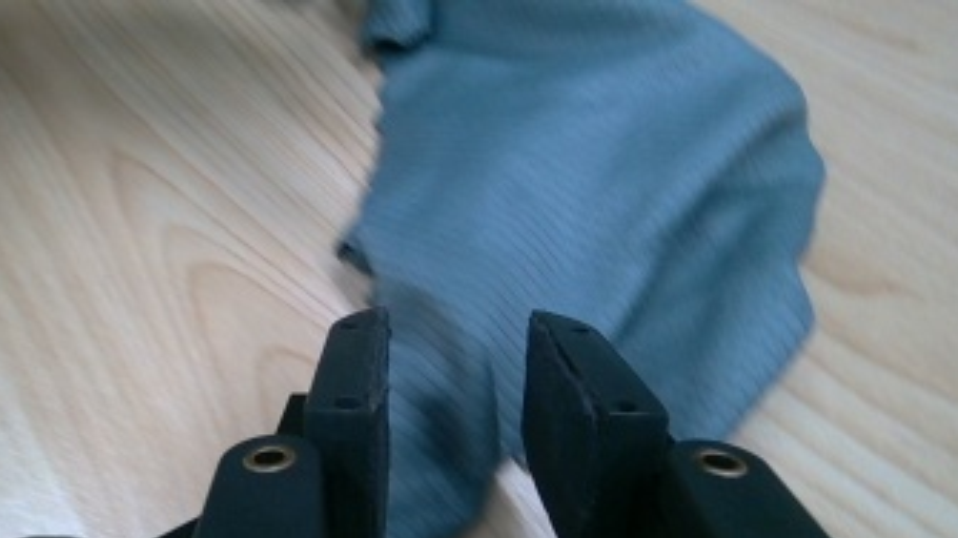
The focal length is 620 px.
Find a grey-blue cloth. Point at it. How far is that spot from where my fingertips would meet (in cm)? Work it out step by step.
Where the fingertips would meet: at (457, 379), depth: about 11.2 cm
Grey-blue cloth: at (596, 178), depth: about 12.9 cm
Ahead = object depth - fingertip depth = 12.9 - 11.2 = 1.7 cm
Right of the fingertips: about 3.0 cm
Down from the fingertips: about -4.1 cm
Straight-line distance = sqrt(ahead^2 + right^2 + down^2) = sqrt(1.7^2 + 3.0^2 + (-4.1)^2) = 5.4 cm
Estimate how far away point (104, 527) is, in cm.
11.4
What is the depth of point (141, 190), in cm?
15.7
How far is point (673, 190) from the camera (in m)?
0.12
